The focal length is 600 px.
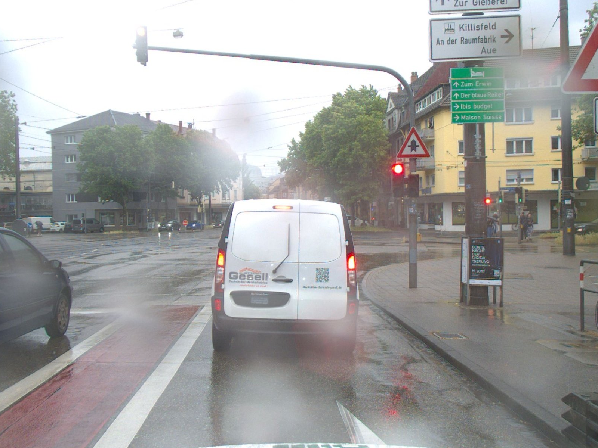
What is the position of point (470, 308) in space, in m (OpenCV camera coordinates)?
(3.21, 1.50, 11.36)

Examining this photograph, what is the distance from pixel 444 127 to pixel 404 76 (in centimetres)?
125

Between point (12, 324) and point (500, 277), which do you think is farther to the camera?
point (500, 277)

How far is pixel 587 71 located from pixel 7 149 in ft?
264

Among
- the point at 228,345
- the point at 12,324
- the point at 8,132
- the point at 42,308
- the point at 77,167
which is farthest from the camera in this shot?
the point at 77,167

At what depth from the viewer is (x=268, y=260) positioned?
6.84 meters

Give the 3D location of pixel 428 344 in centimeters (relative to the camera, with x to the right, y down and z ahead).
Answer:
(169, 149, 788)

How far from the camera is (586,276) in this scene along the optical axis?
888 cm

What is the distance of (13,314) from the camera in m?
6.44

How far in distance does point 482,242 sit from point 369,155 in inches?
2018

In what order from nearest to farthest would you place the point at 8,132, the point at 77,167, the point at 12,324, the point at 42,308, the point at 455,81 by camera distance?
the point at 12,324, the point at 42,308, the point at 455,81, the point at 8,132, the point at 77,167

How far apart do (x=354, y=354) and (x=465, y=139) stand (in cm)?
633

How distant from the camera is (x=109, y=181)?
7605cm

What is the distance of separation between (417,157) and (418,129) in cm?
64

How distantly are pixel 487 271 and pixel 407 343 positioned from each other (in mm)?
4409

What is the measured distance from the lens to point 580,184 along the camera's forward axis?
54892mm

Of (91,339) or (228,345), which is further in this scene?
(91,339)

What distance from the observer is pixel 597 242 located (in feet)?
111

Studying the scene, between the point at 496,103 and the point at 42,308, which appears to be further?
the point at 496,103

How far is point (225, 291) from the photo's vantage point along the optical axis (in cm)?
686

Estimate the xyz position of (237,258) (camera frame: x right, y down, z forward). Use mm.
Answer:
(-694, 370, 6847)

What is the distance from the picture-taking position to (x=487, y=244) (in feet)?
38.3

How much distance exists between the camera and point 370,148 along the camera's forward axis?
2487 inches
